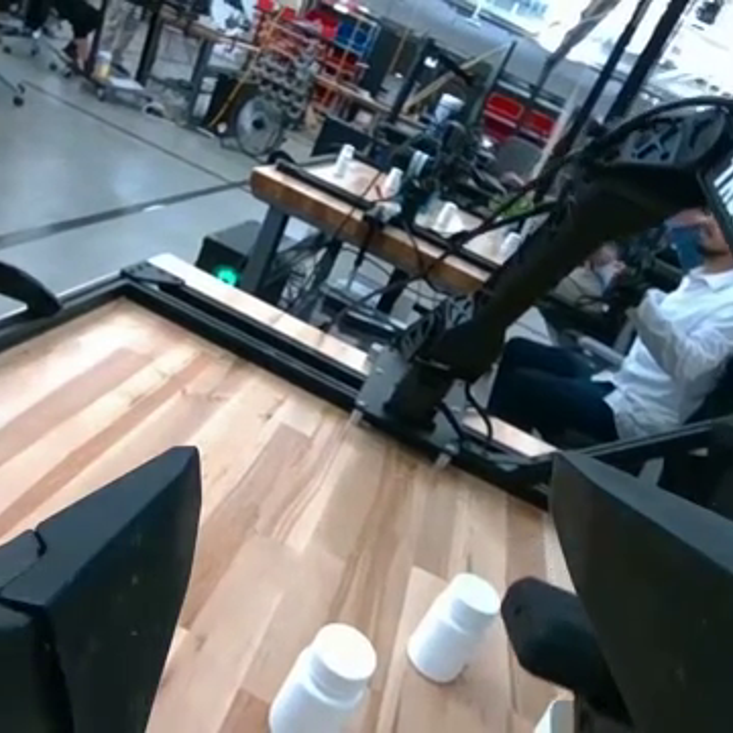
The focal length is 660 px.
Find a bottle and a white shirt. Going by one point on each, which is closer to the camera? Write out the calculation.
Bottle: at (450, 632), depth ≈ 45.1 cm
White shirt: at (691, 322), depth ≈ 188.3 cm
Comparison: 45.1 < 188.3
Answer: bottle
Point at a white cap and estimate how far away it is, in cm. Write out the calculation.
Pixel: (343, 660)
Edge pixels: (326, 690), (356, 630)
Size in pixels = √((356 - 326)² + (690 - 630)²) = 67 px
Real size ≈ 3.6 cm
Depth = focal length · real size / size in pixels = 660 · 3.6 / 67 = 35.5 cm
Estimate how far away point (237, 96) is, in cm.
486.9
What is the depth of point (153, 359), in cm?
69.4
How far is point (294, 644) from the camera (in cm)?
44.9
